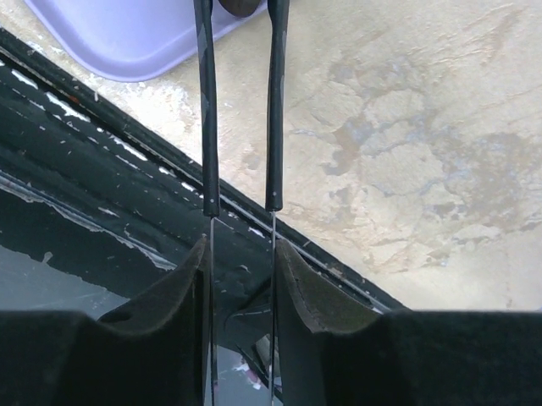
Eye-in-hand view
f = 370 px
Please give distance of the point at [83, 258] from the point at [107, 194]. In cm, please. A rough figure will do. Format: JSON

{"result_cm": 6}

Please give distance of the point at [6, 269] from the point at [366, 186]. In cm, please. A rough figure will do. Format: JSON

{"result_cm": 27}

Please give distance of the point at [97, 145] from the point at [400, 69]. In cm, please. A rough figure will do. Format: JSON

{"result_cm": 20}

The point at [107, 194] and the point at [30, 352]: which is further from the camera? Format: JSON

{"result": "point at [107, 194]"}

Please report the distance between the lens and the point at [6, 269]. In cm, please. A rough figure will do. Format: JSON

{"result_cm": 24}

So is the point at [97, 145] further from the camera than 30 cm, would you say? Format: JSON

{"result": false}

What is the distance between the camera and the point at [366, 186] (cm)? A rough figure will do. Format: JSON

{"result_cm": 29}

